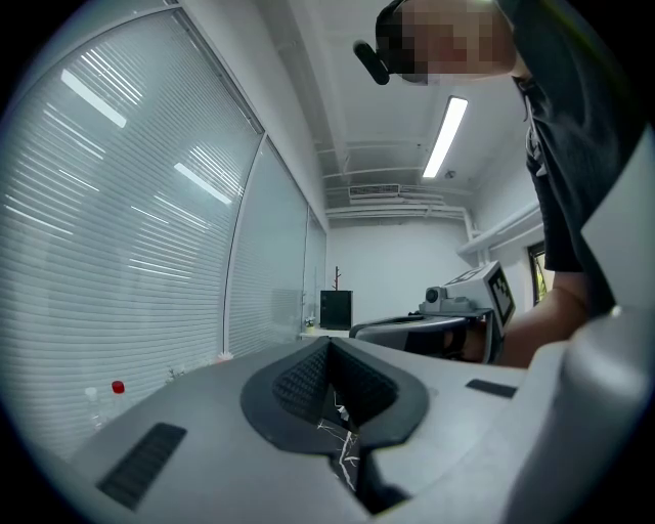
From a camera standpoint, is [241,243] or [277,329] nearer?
[241,243]

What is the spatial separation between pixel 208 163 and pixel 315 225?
180.3 centimetres

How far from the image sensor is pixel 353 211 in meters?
2.781

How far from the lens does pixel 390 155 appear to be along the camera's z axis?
218.5 cm

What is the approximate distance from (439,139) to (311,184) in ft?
5.637

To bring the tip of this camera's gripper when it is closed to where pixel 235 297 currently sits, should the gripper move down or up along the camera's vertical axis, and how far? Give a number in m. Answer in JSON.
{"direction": "down", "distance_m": 0.146}

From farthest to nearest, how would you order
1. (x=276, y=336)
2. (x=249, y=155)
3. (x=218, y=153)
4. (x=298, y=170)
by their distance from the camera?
1. (x=298, y=170)
2. (x=276, y=336)
3. (x=249, y=155)
4. (x=218, y=153)

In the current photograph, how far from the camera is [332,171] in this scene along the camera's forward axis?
2721 millimetres

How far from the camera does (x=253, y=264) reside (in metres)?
0.937

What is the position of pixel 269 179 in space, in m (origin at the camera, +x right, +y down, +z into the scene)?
(-0.470, -0.655, 1.104)

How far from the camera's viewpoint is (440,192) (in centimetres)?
258.3

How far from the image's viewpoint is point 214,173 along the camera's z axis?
0.612m

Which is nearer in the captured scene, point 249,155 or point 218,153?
point 218,153

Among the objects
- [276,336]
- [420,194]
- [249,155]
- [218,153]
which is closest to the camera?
[218,153]

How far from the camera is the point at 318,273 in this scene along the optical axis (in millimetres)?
2407

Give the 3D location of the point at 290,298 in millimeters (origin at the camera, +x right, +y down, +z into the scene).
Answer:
(-366, 352, 1424)

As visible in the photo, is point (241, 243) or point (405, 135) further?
point (405, 135)

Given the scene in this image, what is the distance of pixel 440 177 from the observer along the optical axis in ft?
7.650

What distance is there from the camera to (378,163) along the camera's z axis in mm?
2394

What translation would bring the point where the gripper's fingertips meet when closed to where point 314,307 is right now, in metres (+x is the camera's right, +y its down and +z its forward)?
(-0.206, 0.604, 2.032)

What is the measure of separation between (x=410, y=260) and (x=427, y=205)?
108.3cm

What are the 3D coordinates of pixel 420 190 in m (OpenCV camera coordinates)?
(1.766, -1.367, 2.579)

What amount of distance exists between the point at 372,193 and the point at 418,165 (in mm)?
1048

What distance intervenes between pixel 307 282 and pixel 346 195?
2.095 metres

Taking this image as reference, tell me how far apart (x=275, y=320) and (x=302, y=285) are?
622 millimetres

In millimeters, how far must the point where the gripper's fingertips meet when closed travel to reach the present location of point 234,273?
846

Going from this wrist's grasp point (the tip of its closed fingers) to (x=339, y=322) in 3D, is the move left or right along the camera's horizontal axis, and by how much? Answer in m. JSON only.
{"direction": "right", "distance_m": 0.120}
